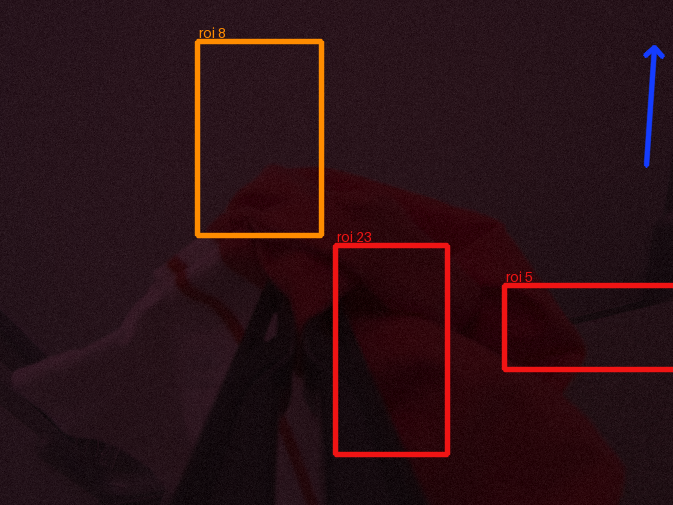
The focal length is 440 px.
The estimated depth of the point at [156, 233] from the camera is 561mm.
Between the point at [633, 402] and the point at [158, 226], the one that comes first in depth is the point at [633, 402].
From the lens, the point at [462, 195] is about 560mm away.
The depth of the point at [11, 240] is 548mm.
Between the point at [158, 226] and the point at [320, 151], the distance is 236mm.
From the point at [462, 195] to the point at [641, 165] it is 206mm.
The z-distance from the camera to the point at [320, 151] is 515mm.
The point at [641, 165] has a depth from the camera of 553mm.
